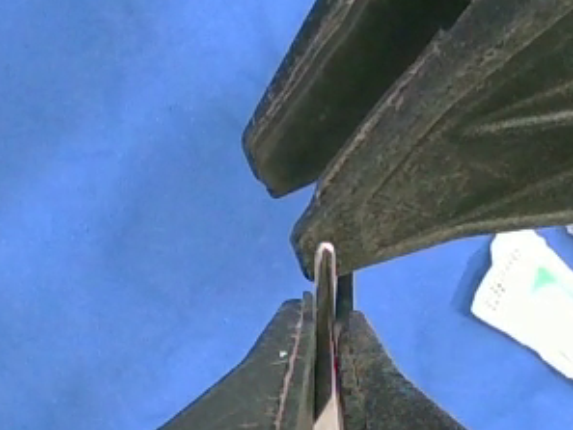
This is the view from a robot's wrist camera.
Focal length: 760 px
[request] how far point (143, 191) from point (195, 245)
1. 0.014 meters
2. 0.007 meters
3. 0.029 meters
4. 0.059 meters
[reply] 3.
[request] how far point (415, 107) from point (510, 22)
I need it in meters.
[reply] 0.018 meters
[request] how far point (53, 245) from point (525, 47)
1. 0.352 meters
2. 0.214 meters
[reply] 2.
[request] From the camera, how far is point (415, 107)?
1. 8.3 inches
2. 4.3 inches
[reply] 2.
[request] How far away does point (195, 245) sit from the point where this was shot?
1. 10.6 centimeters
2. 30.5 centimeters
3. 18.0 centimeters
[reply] 2.
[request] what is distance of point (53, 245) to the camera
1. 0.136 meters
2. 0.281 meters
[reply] 2.
